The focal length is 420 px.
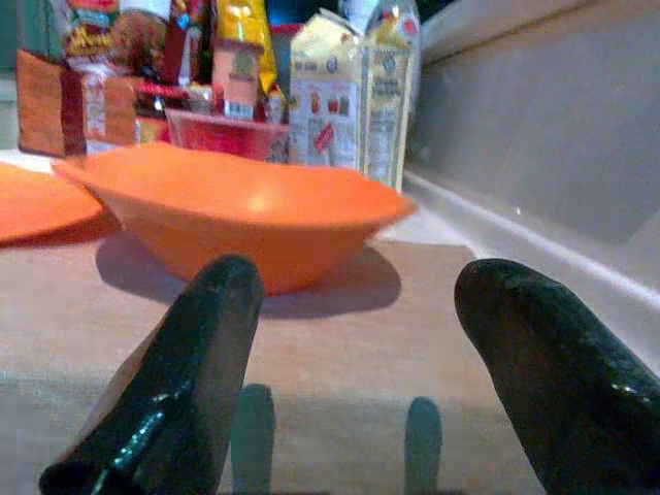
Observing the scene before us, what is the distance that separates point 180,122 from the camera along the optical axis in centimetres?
40.0

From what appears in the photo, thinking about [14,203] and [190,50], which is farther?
[190,50]

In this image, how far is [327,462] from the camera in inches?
6.26

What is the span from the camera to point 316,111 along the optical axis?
0.488m

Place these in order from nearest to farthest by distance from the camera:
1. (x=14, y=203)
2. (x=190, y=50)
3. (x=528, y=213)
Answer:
(x=14, y=203), (x=528, y=213), (x=190, y=50)

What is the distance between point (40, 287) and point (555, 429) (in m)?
0.208

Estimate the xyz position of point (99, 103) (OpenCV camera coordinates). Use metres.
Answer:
(-0.285, -0.172, 0.513)

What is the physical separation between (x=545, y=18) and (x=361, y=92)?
17.5 centimetres

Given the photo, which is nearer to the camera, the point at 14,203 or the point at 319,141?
the point at 14,203

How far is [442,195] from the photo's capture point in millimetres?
492

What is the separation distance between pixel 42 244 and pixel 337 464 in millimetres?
197

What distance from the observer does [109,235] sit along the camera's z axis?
0.263 m

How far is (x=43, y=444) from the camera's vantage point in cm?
14.5

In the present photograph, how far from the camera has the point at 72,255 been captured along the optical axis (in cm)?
22.8

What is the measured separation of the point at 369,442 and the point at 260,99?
42.0 cm

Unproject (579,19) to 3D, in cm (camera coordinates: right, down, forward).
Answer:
(17.3, -15.5, 28.9)

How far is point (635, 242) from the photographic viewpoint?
22.9 cm

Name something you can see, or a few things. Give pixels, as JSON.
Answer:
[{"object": "bowl", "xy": [238, 211]}]
